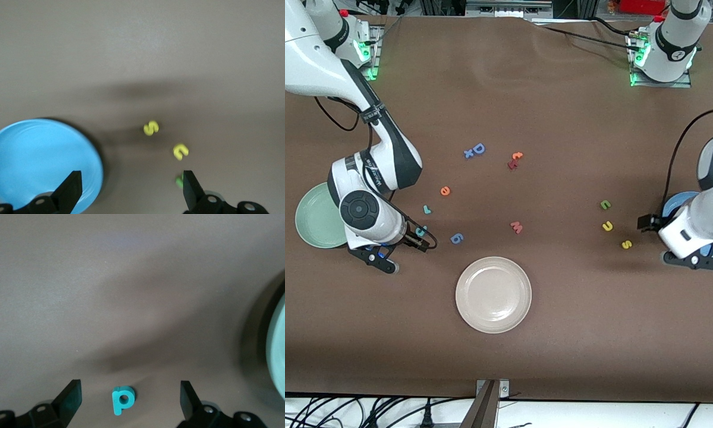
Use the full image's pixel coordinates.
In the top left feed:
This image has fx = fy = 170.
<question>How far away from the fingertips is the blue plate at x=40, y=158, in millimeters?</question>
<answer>233</answer>
